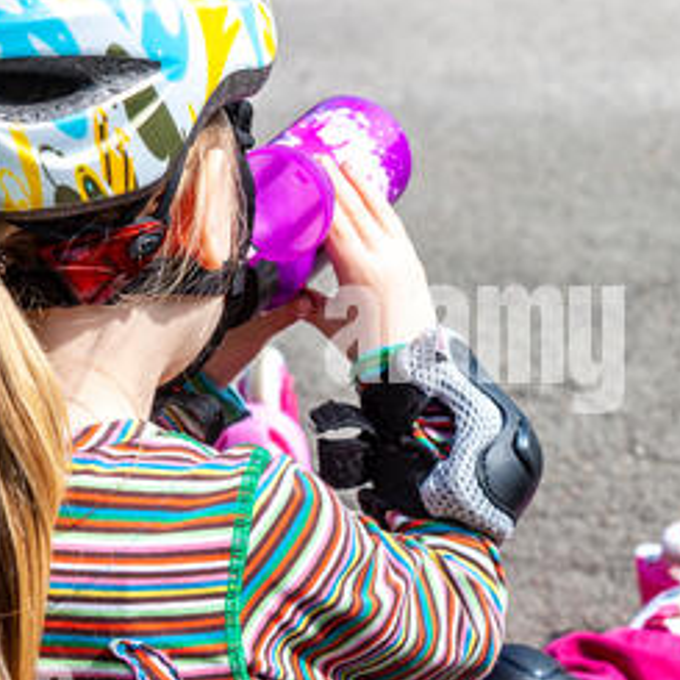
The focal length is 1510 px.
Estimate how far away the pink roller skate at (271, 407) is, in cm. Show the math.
Opposite edges: (272, 346), (272, 452)
Actual size ≈ 19.3 cm
Size in the image = 452 − 346 = 106 px
Distance from the camera = focal length × actual size / size in the image = 1510 × 19.3 / 106 = 274.9 cm
